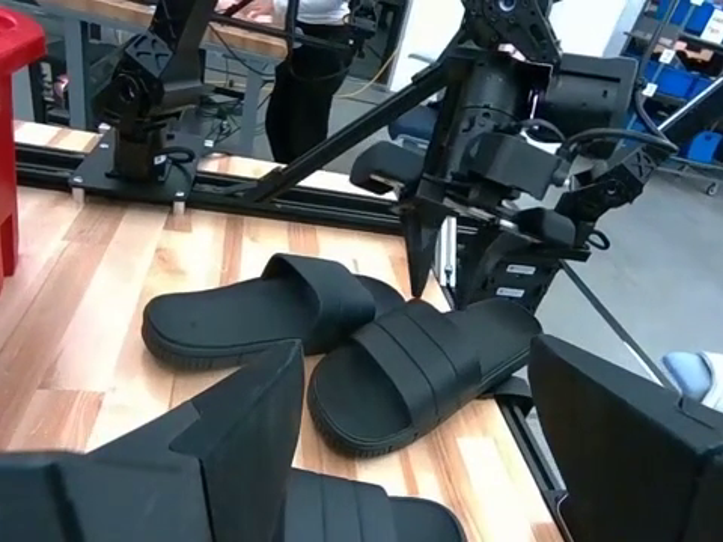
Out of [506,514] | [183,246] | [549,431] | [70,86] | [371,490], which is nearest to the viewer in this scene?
[549,431]

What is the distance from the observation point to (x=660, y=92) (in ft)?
15.04

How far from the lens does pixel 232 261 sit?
1.762 feet

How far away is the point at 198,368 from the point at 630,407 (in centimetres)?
36.6

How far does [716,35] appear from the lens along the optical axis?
167.74 inches

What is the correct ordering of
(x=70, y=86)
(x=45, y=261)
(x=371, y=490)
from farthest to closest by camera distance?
(x=70, y=86)
(x=45, y=261)
(x=371, y=490)

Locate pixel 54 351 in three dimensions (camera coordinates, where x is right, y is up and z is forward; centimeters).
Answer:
(-23.5, -6.2, 37.9)

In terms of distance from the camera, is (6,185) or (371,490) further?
(6,185)

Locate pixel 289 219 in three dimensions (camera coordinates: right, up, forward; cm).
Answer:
(-9.3, 6.8, 64.1)

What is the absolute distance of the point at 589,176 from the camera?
2.244ft

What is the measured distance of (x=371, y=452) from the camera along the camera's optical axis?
0.35 metres

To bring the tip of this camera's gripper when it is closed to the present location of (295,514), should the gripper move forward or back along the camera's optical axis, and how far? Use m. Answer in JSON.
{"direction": "forward", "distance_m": 0.138}

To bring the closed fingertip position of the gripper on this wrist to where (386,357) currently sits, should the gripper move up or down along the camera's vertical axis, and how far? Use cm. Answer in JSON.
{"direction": "down", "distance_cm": 4.9}

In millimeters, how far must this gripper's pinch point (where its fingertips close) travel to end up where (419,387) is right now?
281

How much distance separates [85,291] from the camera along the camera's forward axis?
1.453 feet

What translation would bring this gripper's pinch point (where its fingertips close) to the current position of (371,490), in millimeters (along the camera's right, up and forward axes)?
(-8, -109, 175)

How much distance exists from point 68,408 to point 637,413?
372 millimetres

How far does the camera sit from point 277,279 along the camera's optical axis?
46.3 centimetres

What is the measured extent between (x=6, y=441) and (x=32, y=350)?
0.08 m

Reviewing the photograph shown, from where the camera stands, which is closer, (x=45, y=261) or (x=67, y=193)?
(x=45, y=261)

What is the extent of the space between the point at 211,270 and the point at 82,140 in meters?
0.34

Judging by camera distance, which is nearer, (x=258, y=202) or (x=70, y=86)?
(x=258, y=202)

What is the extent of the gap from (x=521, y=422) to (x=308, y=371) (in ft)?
0.64

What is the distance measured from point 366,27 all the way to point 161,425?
177.0 centimetres

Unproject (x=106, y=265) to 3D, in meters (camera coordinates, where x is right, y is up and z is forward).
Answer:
(-0.247, 0.005, 0.479)

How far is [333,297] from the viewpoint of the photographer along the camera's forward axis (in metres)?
0.42

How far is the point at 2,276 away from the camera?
16.32 inches
